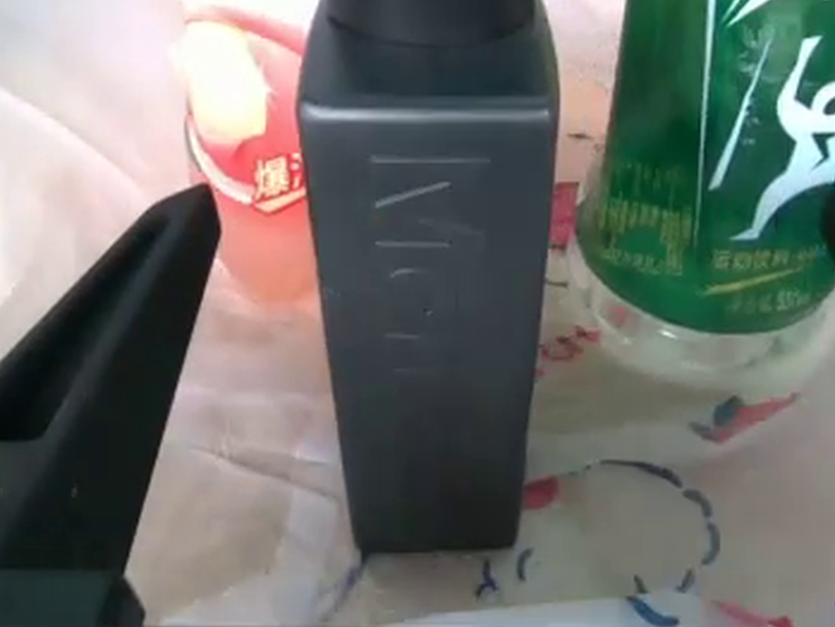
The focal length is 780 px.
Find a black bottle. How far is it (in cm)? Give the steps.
Position in the image: (431, 58)
Endpoints: (307, 180), (551, 180)
Span in pixels = 551 − 307 = 244 px
Physical span ≈ 3.1 cm
Distance from the camera = focal length × physical span ÷ span in pixels = 780 × 3.1 ÷ 244 = 9.9 cm
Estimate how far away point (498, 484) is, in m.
0.14
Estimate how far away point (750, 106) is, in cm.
14.6
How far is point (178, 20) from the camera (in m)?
0.19
